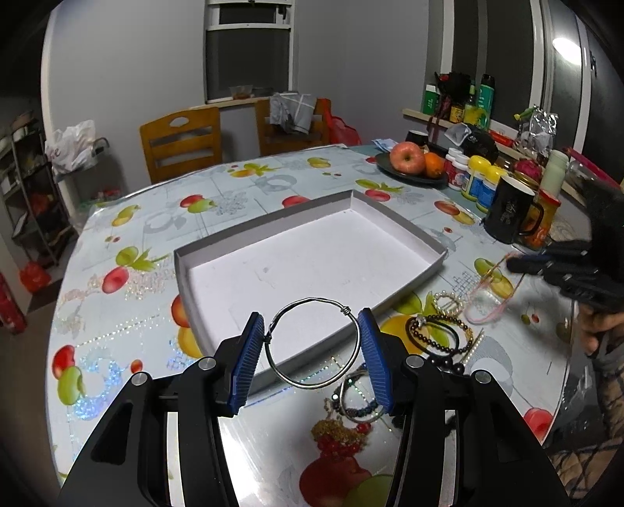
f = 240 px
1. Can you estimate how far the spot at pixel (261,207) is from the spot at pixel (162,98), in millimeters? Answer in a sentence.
The distance of the spot at pixel (162,98) from the spot at pixel (261,207) is about 1073 mm.
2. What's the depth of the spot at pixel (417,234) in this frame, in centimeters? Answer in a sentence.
The spot at pixel (417,234) appears at a camera distance of 31.5 cm.
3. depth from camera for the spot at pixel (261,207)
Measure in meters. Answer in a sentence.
From the viewpoint of this photo, the spot at pixel (261,207) is 0.419 m away.
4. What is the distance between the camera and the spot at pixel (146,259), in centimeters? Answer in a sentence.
The spot at pixel (146,259) is at a depth of 30.2 cm.
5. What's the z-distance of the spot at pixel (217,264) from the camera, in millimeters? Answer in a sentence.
The camera sees the spot at pixel (217,264) at a depth of 298 mm.
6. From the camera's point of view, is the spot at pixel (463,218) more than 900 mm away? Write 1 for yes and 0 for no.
0
